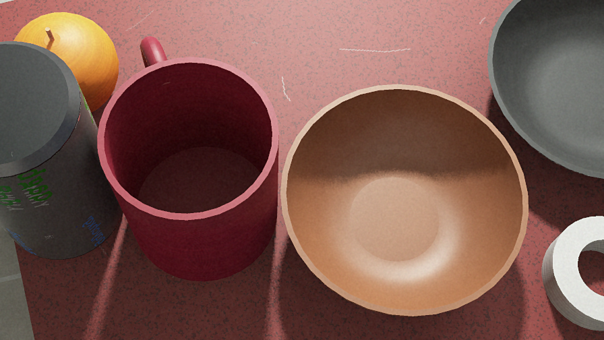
Between the can near 50,158 and the bowl near 404,200, the one more in the foreground is the can.
In camera coordinates, the mug near 193,163 has a depth of 46 cm.
The bowl near 404,200 and the point at 232,191 sit about 10 cm from each other.
Looking through the camera, the point at 211,1 is about 51 cm away.
The distance between the lens and the point at 72,256 is 44 cm.
